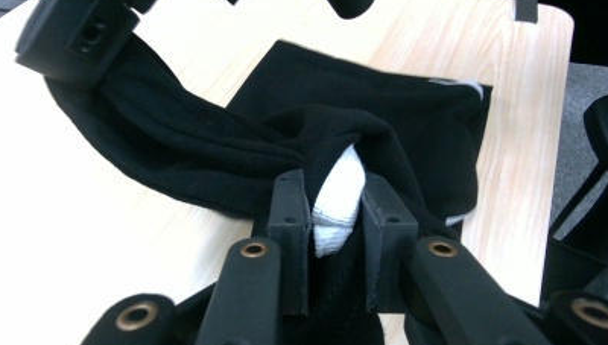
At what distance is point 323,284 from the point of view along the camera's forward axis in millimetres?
87

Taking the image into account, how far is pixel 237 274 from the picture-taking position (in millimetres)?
63

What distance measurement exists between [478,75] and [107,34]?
31.1 cm

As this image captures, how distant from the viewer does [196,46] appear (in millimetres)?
345

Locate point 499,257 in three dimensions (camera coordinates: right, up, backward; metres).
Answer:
(0.130, -0.057, -0.219)

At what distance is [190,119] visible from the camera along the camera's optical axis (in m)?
0.13

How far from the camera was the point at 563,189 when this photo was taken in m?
1.01

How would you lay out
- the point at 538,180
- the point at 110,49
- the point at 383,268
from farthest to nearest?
the point at 538,180 → the point at 110,49 → the point at 383,268

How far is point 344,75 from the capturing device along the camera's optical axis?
313 millimetres

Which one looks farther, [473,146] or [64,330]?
[473,146]

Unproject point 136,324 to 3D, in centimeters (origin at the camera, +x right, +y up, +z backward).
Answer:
(-2.8, -2.5, -5.4)

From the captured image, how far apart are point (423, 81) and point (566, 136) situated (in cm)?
113.7

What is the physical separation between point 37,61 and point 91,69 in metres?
0.01

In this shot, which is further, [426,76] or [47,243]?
[426,76]

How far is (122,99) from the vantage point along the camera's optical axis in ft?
0.40

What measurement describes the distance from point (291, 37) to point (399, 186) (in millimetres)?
274

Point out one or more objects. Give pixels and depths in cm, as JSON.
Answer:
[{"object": "black cloth", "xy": [403, 120], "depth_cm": 27.6}]

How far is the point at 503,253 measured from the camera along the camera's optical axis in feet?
0.72
